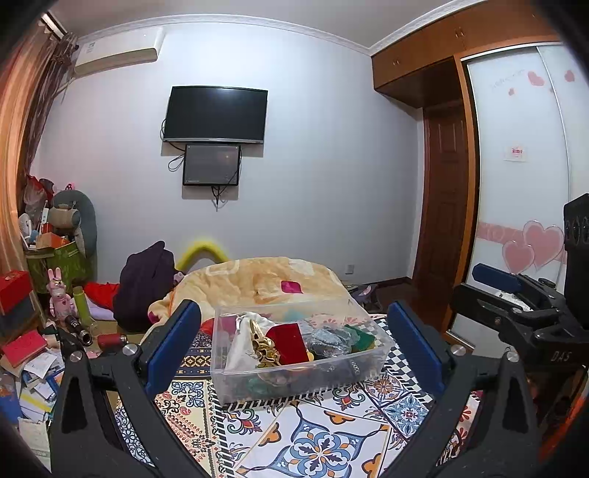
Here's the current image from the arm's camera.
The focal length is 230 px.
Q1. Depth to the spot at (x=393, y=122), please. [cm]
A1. 197.5 cm

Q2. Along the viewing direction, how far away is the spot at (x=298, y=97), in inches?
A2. 63.2 in

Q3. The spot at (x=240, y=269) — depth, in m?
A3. 0.918 m

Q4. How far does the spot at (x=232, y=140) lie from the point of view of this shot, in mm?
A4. 1447 mm

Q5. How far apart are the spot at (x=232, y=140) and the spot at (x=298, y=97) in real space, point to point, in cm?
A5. 67.8 cm

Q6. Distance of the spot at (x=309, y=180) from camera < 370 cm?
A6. yes

